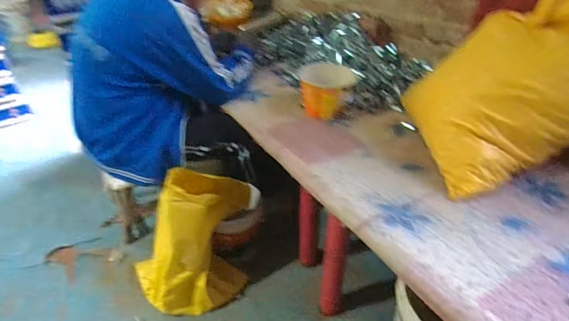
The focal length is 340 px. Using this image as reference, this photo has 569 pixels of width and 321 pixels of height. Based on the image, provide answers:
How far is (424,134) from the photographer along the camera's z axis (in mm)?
752

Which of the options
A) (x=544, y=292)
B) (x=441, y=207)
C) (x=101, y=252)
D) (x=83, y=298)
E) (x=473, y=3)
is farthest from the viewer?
(x=101, y=252)

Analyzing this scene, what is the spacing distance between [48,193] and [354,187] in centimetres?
127.0

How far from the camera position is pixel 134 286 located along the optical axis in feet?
3.499

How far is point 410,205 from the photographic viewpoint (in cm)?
64.7

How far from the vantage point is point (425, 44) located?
3.538 ft

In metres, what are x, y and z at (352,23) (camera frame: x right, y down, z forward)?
(0.245, -0.492, 1.241)

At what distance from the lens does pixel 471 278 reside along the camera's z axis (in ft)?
1.630

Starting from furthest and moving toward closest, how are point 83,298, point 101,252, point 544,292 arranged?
1. point 101,252
2. point 83,298
3. point 544,292

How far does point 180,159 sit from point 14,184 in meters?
0.870

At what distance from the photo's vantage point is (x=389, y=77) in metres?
1.065

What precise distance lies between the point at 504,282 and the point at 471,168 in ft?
0.739

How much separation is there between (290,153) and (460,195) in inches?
14.13

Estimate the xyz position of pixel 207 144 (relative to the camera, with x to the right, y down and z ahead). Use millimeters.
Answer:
(-240, -49, 1071)

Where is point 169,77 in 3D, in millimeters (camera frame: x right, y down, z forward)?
(-323, -231, 964)

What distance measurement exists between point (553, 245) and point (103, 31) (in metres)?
1.074

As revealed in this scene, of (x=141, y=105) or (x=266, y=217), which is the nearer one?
(x=141, y=105)

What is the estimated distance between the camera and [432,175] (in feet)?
2.413

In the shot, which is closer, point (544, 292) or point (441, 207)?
point (544, 292)

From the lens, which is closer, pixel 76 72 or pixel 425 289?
pixel 425 289

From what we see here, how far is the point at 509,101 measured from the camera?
0.619 meters

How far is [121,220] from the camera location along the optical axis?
4.174ft

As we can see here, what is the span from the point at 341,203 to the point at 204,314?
0.594 meters
